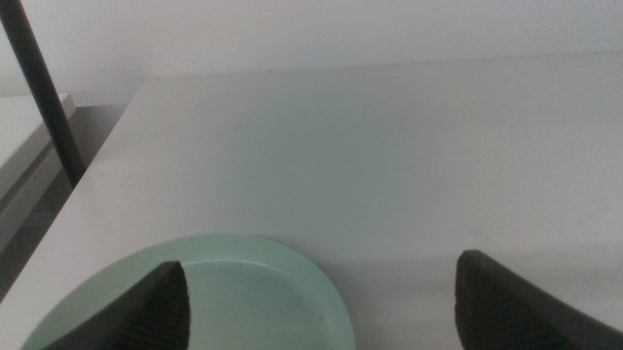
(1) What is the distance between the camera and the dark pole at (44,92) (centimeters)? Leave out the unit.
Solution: 38.3
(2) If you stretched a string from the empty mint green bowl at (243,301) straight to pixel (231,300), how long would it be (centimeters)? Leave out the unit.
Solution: 0.9
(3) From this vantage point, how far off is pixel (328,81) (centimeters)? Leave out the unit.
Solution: 59.7
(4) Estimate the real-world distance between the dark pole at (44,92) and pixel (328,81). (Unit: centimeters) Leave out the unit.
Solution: 33.7
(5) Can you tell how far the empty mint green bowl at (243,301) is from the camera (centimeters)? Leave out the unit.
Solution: 28.7
